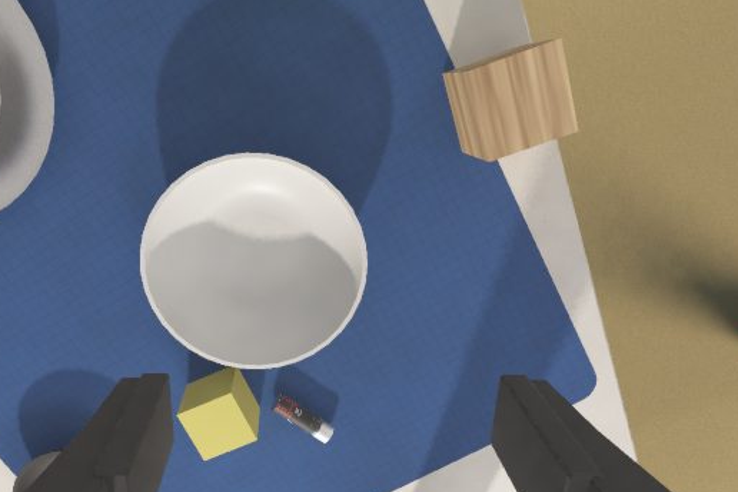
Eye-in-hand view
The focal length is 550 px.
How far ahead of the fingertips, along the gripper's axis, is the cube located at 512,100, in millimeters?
roughly 216 mm
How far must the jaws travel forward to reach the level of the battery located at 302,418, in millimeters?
roughly 247 mm
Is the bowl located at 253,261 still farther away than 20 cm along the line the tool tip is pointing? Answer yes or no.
yes
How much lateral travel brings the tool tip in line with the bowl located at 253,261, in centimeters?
left by 3.6 cm
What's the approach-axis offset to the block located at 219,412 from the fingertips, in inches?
roughly 8.6 in
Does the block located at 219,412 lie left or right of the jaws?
left
